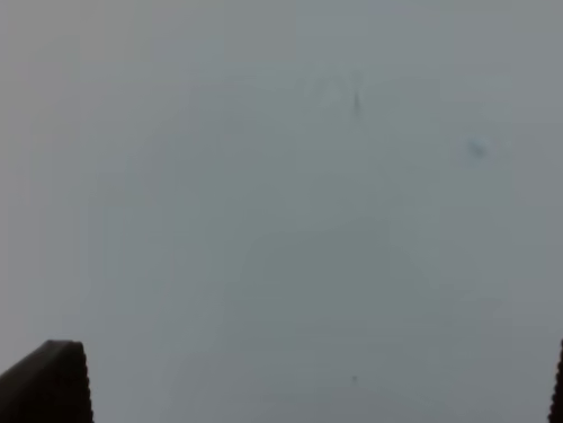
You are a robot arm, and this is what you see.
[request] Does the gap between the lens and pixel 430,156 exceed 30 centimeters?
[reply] Yes
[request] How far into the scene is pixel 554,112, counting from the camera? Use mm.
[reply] 407 millimeters
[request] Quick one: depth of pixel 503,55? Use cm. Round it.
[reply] 42 centimeters
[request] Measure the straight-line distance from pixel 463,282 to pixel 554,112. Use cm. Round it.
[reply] 12 centimeters
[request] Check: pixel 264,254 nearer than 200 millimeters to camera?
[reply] No
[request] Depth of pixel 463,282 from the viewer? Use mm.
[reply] 376 millimeters
